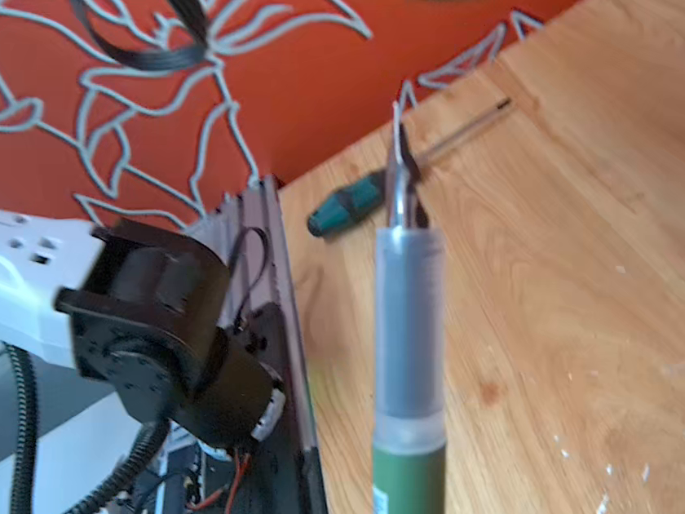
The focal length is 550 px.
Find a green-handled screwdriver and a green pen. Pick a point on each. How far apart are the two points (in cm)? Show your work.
Green-handled screwdriver: pixel (355, 200), depth ≈ 48.0 cm
Green pen: pixel (414, 367), depth ≈ 7.8 cm
Offset across the image ≈ 11.1 cm
Depth offset = 48.0 - 7.8 = 40.2 cm
Straight-line distance = sqrt(offset across the image^2 + depth offset^2) = sqrt(11.1^2 + 40.2^2) = 41.7 cm
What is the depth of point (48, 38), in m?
0.510
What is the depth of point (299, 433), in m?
0.379
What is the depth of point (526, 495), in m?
0.285
